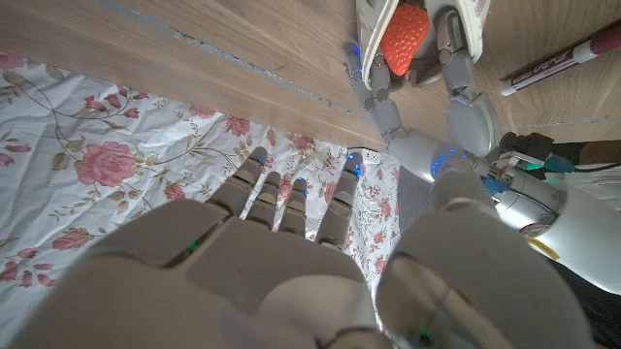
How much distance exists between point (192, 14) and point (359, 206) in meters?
0.81

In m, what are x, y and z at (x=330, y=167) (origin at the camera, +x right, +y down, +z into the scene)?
(0.059, -0.050, 0.786)

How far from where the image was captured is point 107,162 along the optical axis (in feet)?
1.32

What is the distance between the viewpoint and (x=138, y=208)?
1.443 ft

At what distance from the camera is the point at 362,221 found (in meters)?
0.93

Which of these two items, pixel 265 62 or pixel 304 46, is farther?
pixel 265 62

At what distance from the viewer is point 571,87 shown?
0.30 m

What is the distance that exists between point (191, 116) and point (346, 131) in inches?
15.56

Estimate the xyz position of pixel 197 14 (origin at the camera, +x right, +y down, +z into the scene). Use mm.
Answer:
(-115, -153, 214)

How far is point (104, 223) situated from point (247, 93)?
349 mm

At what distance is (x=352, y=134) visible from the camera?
656mm

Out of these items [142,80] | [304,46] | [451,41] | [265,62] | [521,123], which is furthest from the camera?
[521,123]

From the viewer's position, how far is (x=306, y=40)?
239 mm

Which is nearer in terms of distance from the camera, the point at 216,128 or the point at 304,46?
the point at 304,46

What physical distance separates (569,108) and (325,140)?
550mm

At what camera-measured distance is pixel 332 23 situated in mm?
212

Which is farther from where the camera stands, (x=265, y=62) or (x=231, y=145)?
(x=231, y=145)

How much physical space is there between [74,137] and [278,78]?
1.208 feet

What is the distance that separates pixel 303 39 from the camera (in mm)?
237

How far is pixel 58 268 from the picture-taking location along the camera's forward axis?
14.39 inches

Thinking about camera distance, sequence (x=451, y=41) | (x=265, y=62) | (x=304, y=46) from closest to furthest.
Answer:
(x=451, y=41) < (x=304, y=46) < (x=265, y=62)

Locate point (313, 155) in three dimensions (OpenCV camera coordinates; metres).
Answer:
(-0.001, -0.083, 0.732)

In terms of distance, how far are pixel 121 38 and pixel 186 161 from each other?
0.860 ft
